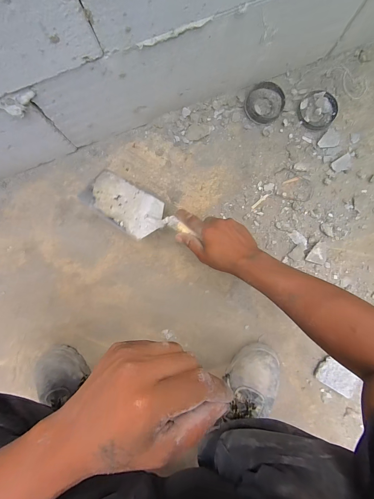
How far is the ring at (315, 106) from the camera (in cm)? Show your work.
Edge pixels: (296, 110), (338, 110)
Physical span ≈ 9.3 cm
Span in the image = 338 − 296 = 42 px
Focal length ≈ 240 px
Distance from the camera = focal length × physical span / span in the image = 240 × 9.3 / 42 = 53.1 cm
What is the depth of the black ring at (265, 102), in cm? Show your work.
Edge pixels: (264, 81), (264, 125)
Physical span ≈ 9.7 cm
Span in the image = 125 − 81 = 44 px
Distance from the camera = focal length × physical span / span in the image = 240 × 9.7 / 44 = 52.9 cm
